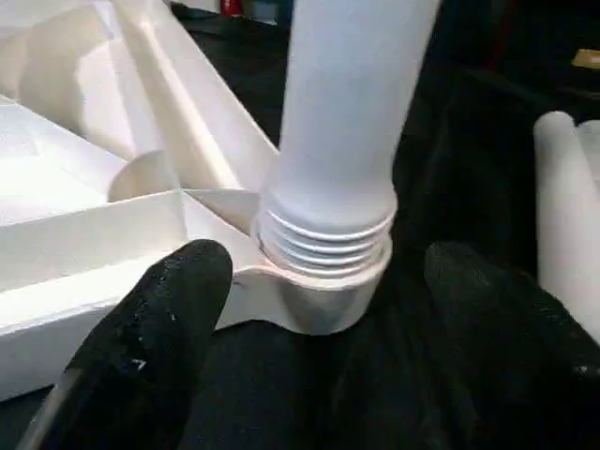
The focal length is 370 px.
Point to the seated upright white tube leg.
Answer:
[342,142]

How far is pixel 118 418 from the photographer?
0.064 metres

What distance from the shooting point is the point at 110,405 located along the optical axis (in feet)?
0.204

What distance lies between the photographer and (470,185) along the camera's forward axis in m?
0.248

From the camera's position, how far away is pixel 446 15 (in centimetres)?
51.5

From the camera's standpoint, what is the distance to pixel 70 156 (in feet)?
0.683
